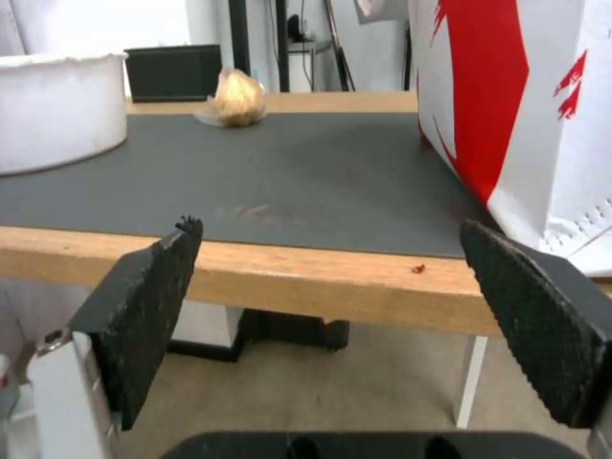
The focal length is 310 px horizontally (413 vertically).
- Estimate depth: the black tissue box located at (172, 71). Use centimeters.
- The black tissue box located at (172, 71) sits about 74.4 cm away.
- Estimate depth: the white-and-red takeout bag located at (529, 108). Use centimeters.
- The white-and-red takeout bag located at (529, 108) sits about 16.6 cm away.
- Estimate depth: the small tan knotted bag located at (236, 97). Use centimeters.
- The small tan knotted bag located at (236, 97) sits about 49.4 cm away.
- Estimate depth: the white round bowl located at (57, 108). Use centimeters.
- The white round bowl located at (57, 108) sits about 35.3 cm away.
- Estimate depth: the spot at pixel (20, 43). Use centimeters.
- The spot at pixel (20, 43) sits about 91.2 cm away.
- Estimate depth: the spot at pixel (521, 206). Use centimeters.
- The spot at pixel (521, 206) sits about 17.9 cm away.
